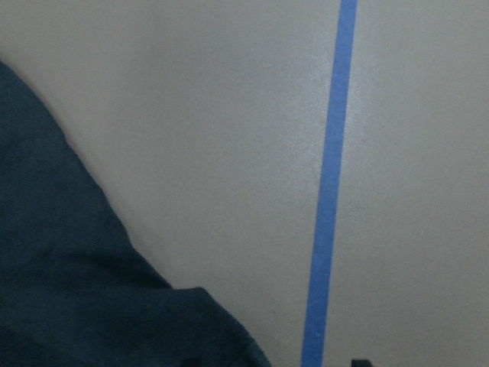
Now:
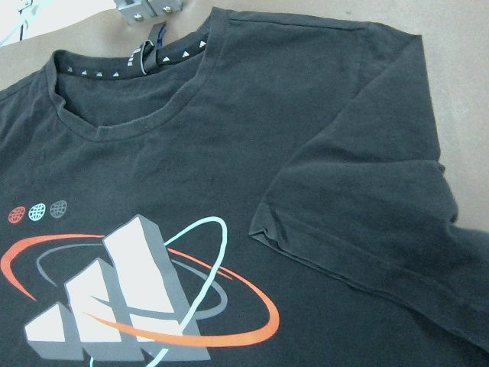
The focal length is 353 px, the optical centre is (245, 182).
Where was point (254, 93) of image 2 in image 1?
out of view
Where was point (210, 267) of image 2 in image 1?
out of view
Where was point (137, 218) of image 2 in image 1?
out of view
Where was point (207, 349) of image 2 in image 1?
out of view
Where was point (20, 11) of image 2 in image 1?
out of view
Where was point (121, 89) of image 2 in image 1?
out of view
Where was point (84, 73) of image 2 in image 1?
out of view
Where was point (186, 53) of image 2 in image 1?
out of view
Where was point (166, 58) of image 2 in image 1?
out of view
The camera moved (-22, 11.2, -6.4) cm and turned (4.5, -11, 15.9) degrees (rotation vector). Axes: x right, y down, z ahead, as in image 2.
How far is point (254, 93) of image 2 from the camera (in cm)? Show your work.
In image 1: out of view, so can't triangulate
Depth ~ 30.8 cm
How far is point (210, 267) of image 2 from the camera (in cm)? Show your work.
In image 1: out of view, so can't triangulate
Depth ~ 27.1 cm
